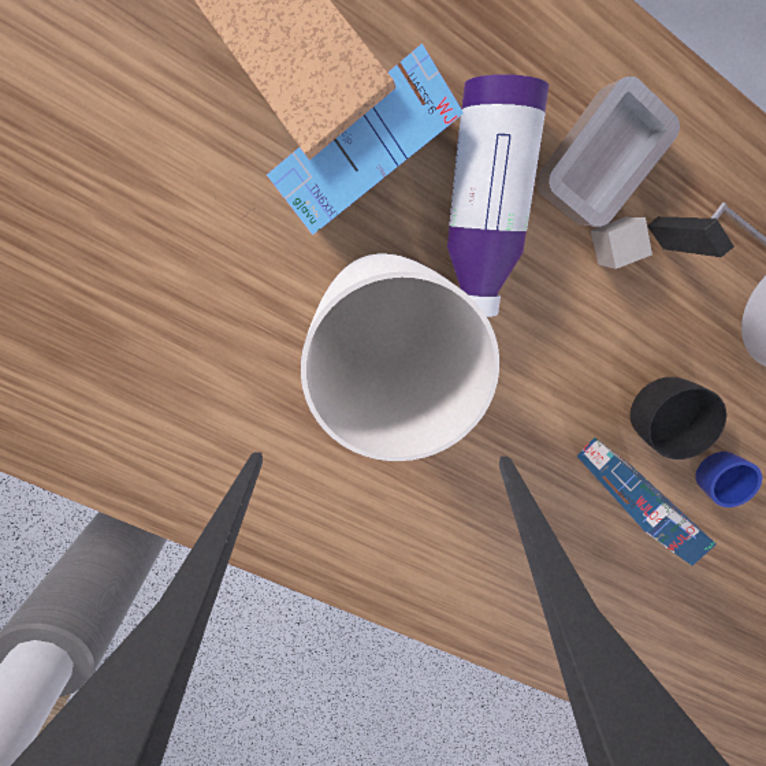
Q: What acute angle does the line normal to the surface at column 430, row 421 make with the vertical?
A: 89 degrees.
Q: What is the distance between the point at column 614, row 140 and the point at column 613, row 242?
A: 6.8 cm.
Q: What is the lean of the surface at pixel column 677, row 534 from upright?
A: 90 degrees.
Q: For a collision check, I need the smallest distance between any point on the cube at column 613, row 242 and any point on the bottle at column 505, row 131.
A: 5.8 cm.
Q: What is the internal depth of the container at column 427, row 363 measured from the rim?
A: 14.7 cm.
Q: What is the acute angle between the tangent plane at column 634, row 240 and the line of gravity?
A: 90 degrees.
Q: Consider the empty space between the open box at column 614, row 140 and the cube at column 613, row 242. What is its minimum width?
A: 0.5 cm.
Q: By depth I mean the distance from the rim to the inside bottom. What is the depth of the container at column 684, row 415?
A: 2.9 cm.
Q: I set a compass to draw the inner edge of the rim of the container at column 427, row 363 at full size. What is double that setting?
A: 8.8 cm.
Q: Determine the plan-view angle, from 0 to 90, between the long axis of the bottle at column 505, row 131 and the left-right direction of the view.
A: 86 degrees.
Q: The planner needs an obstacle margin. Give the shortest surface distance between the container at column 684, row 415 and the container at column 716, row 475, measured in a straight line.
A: 3.6 cm.
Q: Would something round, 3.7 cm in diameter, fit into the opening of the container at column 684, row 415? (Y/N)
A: Y.
